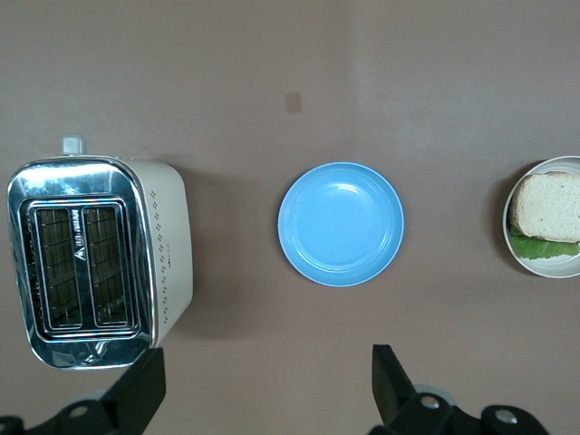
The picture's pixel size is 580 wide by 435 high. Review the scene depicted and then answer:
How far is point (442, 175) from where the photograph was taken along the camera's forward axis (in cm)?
56.9

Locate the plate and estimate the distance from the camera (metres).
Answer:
[544, 268], 0.574 metres

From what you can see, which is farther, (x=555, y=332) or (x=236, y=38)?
(x=555, y=332)

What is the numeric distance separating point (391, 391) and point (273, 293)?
47.9 cm

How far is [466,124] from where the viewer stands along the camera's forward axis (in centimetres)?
55.9

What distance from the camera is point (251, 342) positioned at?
1.967 feet

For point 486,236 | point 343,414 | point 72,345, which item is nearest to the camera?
point 72,345

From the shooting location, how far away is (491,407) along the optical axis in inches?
3.94

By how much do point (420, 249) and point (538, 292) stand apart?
0.730 feet

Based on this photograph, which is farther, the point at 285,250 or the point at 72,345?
the point at 285,250

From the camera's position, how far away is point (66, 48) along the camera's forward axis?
531mm

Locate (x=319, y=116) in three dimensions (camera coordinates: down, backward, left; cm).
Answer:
(-16.5, -55.3, -4.2)

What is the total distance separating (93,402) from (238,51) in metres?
0.535

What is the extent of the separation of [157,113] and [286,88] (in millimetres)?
207

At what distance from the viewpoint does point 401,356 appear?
1.995 feet

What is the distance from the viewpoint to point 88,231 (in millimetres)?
391

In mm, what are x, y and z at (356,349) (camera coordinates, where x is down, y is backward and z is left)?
(221, -605, -110)

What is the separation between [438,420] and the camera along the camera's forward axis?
9.6 cm
